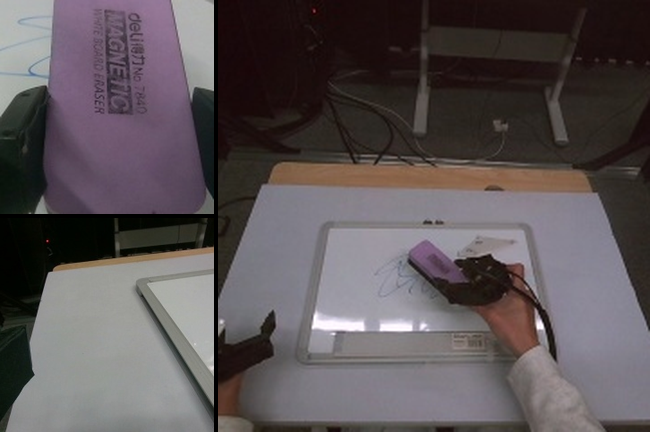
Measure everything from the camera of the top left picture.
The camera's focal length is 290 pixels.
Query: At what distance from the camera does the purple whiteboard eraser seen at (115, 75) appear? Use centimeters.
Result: about 9.8 cm
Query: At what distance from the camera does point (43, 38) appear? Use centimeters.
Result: about 21.4 cm
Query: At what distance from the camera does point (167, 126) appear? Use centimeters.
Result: about 9.2 cm
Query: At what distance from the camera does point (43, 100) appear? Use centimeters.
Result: about 8.9 cm
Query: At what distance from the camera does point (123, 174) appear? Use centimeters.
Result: about 8.5 cm
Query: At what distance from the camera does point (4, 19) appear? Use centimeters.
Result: about 22.4 cm
